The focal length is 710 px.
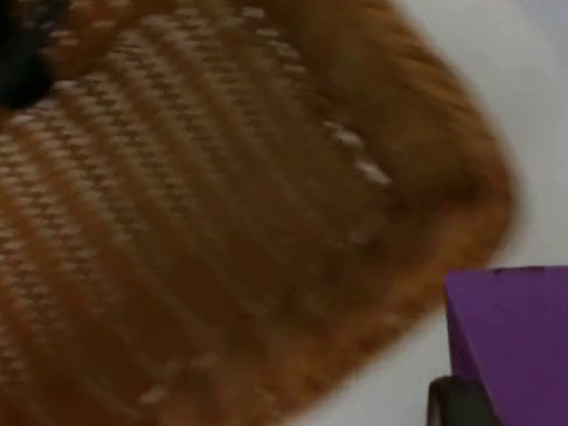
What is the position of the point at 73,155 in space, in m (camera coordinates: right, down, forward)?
(-0.123, -0.033, 0.421)

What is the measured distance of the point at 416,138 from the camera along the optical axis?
398 millimetres

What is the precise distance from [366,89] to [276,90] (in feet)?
0.18

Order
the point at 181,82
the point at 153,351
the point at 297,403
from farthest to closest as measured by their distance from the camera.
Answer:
the point at 181,82 → the point at 153,351 → the point at 297,403

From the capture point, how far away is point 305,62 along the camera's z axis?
1.413ft

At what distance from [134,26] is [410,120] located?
6.98 inches

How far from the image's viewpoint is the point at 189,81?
43.0 centimetres

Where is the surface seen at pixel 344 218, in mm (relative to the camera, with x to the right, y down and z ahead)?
(34, 3, 407)

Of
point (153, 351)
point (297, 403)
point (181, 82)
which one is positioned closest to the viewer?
point (297, 403)

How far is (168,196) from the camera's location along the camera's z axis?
41.3 cm

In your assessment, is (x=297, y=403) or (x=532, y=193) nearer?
(x=297, y=403)

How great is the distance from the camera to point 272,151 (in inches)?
16.47

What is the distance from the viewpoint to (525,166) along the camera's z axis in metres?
0.42

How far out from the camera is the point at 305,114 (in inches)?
16.67

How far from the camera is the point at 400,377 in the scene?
0.39m

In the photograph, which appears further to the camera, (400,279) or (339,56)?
(339,56)

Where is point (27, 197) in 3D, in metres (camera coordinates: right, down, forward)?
(-0.148, -0.009, 0.416)

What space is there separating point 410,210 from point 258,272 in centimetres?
9.4

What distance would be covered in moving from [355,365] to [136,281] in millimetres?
141

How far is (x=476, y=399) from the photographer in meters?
0.10

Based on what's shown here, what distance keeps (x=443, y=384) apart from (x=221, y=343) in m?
0.29

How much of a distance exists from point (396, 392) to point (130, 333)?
0.494 feet

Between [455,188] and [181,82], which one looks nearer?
[455,188]
